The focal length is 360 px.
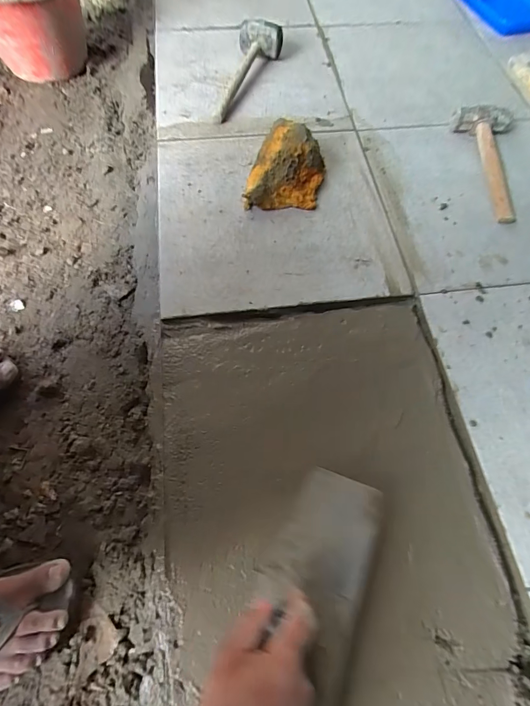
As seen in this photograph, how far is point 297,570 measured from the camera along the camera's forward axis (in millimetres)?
395

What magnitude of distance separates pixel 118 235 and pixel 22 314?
0.696 ft

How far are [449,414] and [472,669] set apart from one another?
0.925ft

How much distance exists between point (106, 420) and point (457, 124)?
88.4 cm

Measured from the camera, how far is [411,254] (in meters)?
0.60

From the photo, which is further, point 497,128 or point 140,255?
point 497,128

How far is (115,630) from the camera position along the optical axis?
0.42 meters

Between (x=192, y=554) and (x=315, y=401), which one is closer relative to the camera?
(x=192, y=554)

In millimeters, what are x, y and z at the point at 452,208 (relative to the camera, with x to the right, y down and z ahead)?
(345, -266, 658)

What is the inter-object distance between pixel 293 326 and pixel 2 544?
1.602 ft

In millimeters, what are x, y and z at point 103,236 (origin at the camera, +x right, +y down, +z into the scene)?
(-297, -215, 656)

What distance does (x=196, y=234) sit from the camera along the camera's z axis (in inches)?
23.49

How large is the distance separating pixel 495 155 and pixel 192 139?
1.943 feet

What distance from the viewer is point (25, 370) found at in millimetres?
565

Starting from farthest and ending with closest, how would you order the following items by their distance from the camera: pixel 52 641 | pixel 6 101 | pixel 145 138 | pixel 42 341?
pixel 6 101, pixel 145 138, pixel 42 341, pixel 52 641

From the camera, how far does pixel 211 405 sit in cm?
48.6

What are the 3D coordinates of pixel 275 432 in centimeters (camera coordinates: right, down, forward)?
(1.4, 10.5, 47.2)

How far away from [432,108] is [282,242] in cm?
54.2

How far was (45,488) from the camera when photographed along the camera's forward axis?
48.2 centimetres

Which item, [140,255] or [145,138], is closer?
[140,255]

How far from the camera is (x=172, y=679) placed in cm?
36.9

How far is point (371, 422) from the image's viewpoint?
493mm

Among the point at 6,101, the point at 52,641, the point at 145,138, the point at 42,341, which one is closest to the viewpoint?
the point at 52,641
